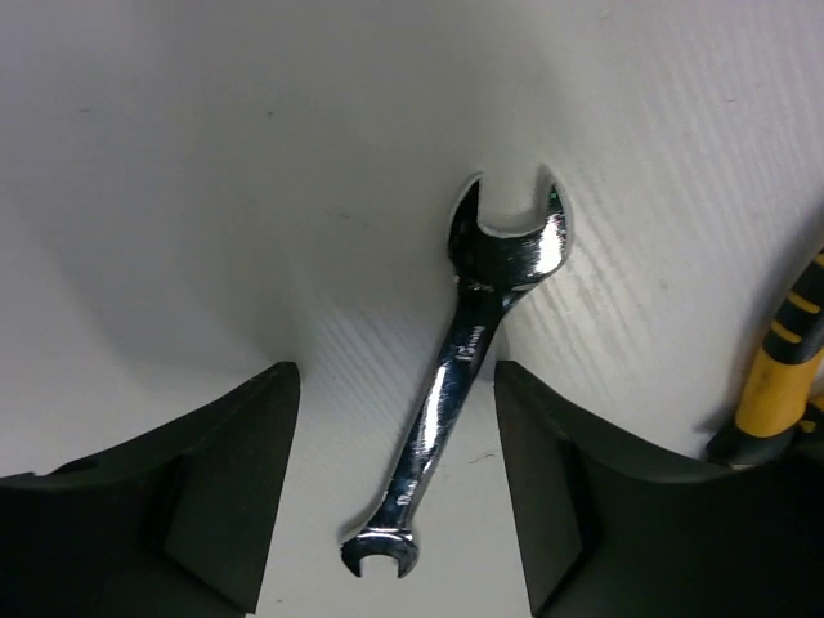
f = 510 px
Would moving the gripper left in the camera's view bring it closer to the yellow-handled pliers @ x=774, y=412? Answer: No
If the next step is backing off from the yellow-handled pliers @ x=774, y=412, which way, left or right in the camera image, should the gripper head? Answer: Left
In pixel coordinates where y counts downward from the top row, which of the small metal wrench @ x=498, y=269 or the yellow-handled pliers @ x=774, y=412 has the larger y value? Answer: The yellow-handled pliers
